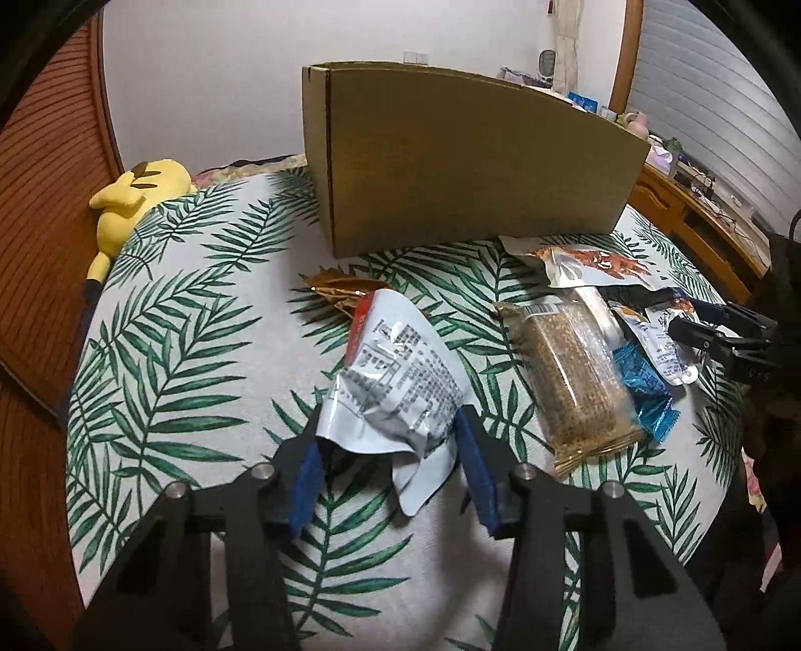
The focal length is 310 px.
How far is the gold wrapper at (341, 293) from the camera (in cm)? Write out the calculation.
True span ≈ 2.0 cm
Edges: (337, 308), (348, 274)
Span in pixels = √((348 − 337)² + (308 − 274)²) = 36 px
Depth = focal length × true span ÷ span in pixels = 310 × 2.0 ÷ 36 = 17.2 cm
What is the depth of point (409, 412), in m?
0.107
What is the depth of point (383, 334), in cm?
11.7
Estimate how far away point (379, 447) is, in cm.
10.2
